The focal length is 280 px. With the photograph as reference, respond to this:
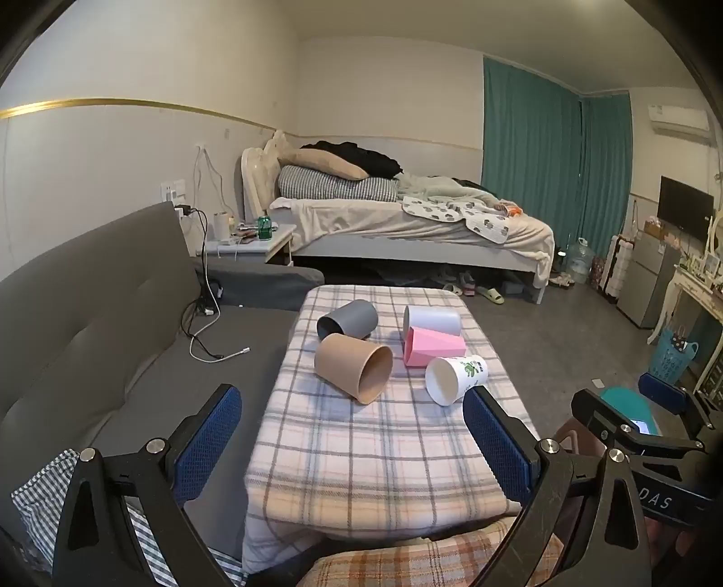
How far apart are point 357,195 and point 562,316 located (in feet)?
5.747

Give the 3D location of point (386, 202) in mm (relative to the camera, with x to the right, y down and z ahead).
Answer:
(234, -698, 1706)

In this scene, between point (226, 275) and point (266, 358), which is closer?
point (266, 358)

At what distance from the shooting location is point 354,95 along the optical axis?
96.82 inches

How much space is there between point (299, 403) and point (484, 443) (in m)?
0.335

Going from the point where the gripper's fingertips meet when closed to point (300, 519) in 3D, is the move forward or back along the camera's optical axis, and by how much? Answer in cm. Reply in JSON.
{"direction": "forward", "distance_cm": 10.2}

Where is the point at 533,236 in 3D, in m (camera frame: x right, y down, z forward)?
(1.236, -0.497, 1.539)

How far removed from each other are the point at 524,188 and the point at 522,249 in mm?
1921

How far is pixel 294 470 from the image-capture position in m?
0.288

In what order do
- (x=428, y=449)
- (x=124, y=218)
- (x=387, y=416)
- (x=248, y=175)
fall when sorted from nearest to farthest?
(x=428, y=449) → (x=387, y=416) → (x=124, y=218) → (x=248, y=175)

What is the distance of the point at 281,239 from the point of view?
1368mm

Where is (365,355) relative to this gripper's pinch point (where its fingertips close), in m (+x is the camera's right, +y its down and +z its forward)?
(0.020, 0.025, 0.228)

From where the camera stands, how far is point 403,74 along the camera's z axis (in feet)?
7.450

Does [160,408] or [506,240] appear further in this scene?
[506,240]

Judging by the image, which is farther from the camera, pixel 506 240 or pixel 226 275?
pixel 506 240

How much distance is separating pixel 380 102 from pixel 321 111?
26.55 inches

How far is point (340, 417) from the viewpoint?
0.367m

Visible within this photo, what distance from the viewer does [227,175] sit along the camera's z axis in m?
1.380

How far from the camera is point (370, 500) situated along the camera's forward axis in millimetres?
257

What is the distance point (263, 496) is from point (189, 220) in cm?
125.4

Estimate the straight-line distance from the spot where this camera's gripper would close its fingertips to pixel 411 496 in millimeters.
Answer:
228

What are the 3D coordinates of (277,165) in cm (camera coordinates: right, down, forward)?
(-54.5, -107.0, 182.0)

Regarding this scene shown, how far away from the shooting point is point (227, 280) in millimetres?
1025

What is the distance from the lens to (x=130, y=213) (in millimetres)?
667

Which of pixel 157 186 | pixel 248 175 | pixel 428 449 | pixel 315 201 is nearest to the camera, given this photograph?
pixel 428 449

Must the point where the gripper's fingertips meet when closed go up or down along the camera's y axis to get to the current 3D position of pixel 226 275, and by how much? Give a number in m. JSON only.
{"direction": "up", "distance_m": 0.172}

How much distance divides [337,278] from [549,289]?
192.1 cm
